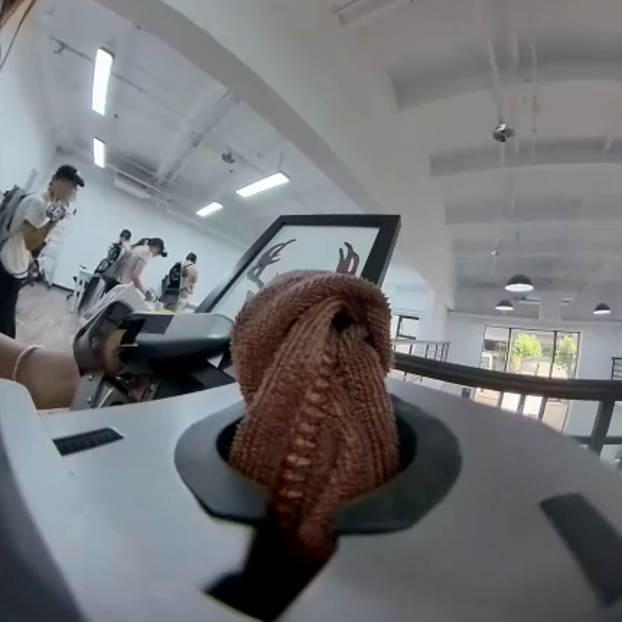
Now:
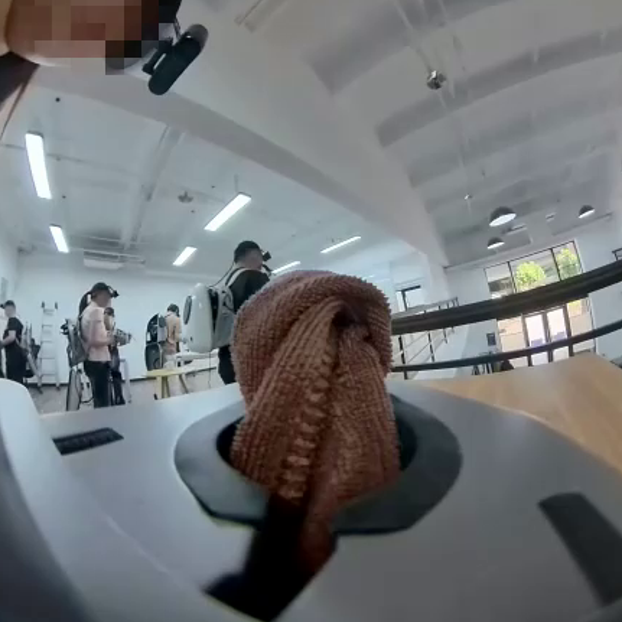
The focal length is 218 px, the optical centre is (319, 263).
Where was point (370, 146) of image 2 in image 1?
[418, 171]
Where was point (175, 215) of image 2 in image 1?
[213, 169]
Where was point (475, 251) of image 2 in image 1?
[483, 306]
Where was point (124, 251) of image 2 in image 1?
[155, 185]
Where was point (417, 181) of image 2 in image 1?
[452, 220]
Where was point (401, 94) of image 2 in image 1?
[466, 132]
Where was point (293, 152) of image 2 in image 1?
[340, 156]
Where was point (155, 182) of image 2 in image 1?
[205, 133]
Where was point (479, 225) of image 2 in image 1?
[496, 284]
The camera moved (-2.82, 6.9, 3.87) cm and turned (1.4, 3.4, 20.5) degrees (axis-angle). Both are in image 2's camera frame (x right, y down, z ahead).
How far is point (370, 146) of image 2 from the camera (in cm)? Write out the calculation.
In image 1: (418, 171)
Lens distortion: too large to triangulate
Depth ≈ 298.9 cm
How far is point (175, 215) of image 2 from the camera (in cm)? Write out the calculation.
In image 1: (213, 169)
Lens distortion: too large to triangulate
Depth ≈ 439.3 cm
